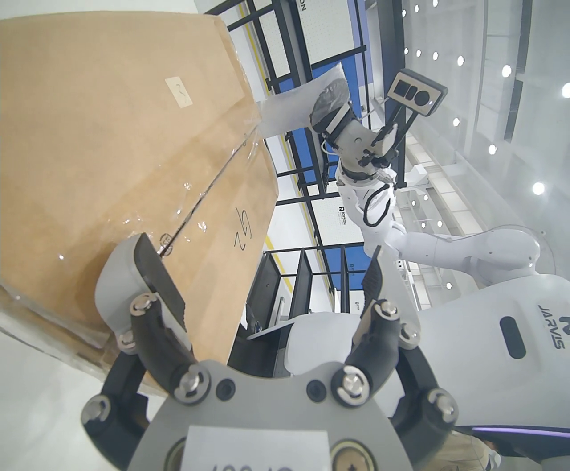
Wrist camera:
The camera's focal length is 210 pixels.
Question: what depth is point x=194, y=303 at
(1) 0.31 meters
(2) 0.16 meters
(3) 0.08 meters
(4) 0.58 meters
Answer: (2)

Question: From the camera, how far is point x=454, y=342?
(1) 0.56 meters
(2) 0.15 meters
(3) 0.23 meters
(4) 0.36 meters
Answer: (4)

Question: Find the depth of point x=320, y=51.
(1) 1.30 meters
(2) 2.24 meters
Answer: (2)

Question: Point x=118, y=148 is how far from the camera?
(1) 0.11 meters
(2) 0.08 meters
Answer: (1)

